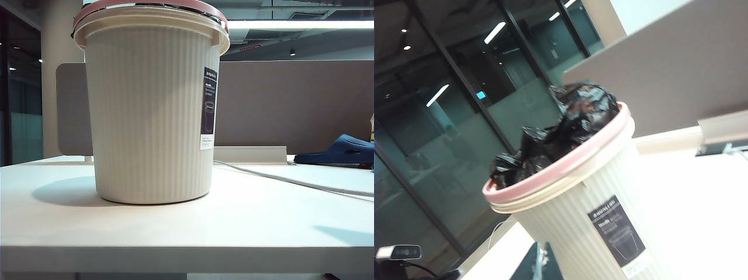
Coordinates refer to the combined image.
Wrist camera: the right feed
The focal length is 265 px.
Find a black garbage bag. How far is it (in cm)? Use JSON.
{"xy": [566, 125], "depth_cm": 34.3}
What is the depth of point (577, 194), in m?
0.32
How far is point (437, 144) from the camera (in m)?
2.87
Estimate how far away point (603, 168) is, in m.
0.32
